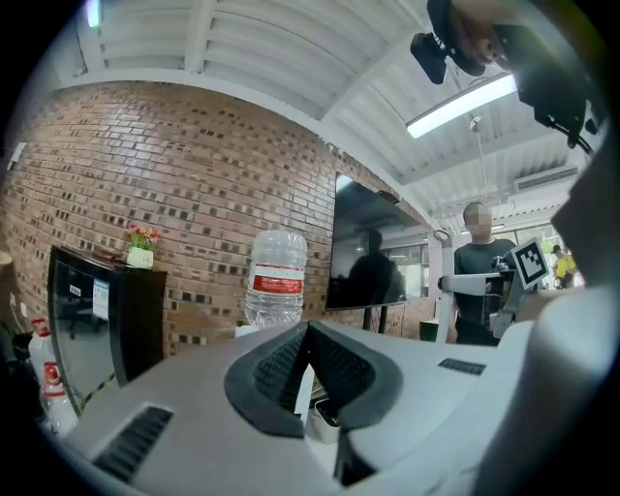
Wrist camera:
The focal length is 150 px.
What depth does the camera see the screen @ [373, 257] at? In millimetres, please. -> 830 millimetres, roughly.
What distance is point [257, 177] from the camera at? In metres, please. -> Around 0.938 metres.
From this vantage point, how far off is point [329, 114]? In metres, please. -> That's 1.324 metres.
